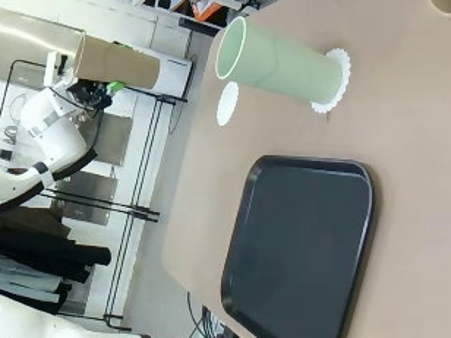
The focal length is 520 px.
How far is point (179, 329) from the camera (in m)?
3.495
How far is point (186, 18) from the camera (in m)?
3.710
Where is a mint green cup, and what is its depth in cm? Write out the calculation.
Position in the image: (258, 57)
Edge pixels: (273, 91), (286, 38)
Apparent span = sqrt((286 - 273)^2 + (91 - 38)^2) = 55 px
Actual span: about 7.4 cm
Distance from the camera = focal length * actual span / apparent span = 520 * 7.4 / 55 = 70.0 cm
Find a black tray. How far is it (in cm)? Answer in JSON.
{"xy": [290, 280], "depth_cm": 70.3}
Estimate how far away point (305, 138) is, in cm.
74.8
